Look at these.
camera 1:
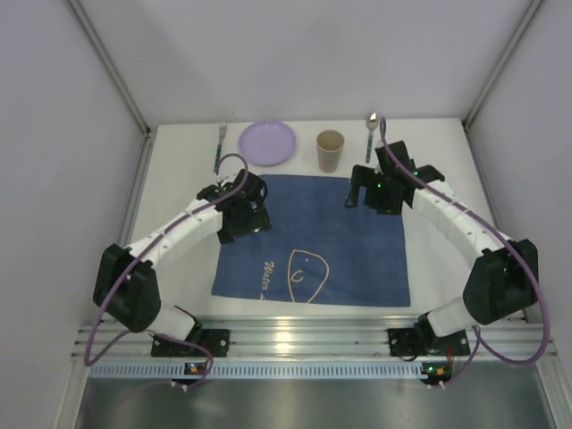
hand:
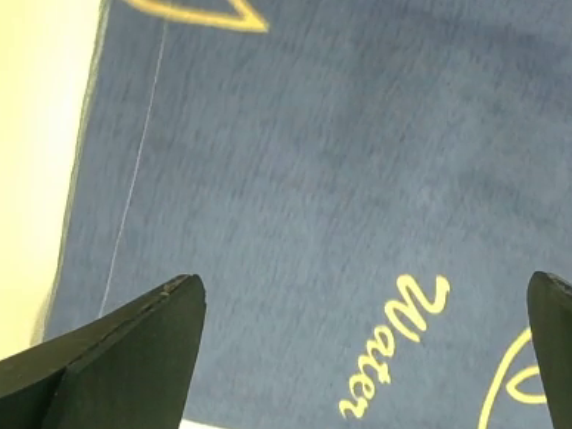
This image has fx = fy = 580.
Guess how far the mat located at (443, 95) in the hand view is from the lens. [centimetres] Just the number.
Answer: 21.0
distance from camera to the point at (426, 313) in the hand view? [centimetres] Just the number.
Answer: 25.6
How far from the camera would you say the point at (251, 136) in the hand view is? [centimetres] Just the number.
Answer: 22.0
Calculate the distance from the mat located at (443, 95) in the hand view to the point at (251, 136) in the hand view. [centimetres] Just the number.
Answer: 7.4
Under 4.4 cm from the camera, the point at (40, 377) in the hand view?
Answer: no
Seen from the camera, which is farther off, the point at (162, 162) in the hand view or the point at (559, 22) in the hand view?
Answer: point at (162, 162) in the hand view
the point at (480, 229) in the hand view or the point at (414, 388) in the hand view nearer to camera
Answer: point at (480, 229) in the hand view
